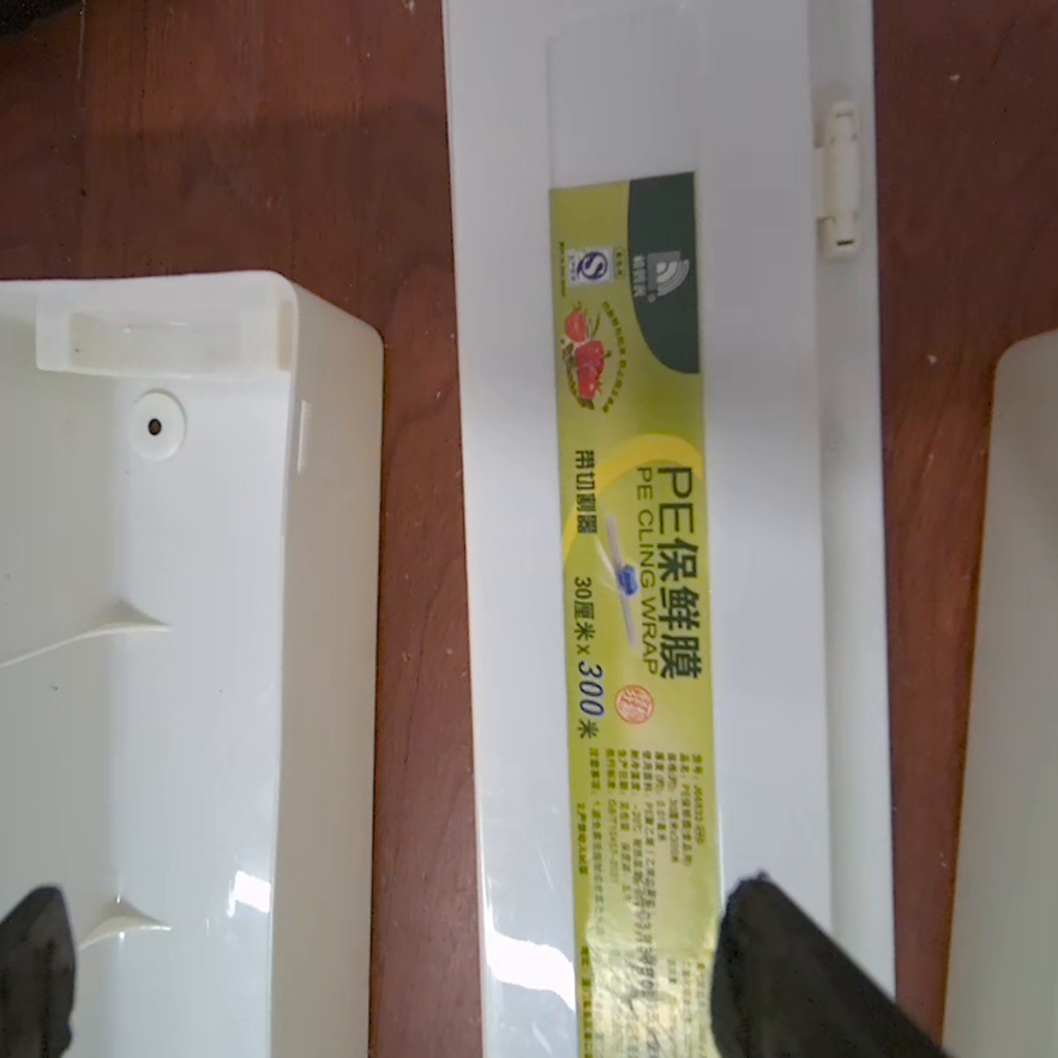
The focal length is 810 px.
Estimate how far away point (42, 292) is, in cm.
17.8
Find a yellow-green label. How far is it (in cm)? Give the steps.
Position in the image: (625, 269)
Edges: (568, 694), (710, 689)
Span in pixels = sqrt((710 - 568)**2 + (694 - 689)**2) = 142 px
True span ~ 3.0 cm
Depth = focal length * true span / span in pixels = 810 * 3.0 / 142 = 17.1 cm
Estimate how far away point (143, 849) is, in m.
0.24
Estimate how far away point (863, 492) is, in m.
0.17
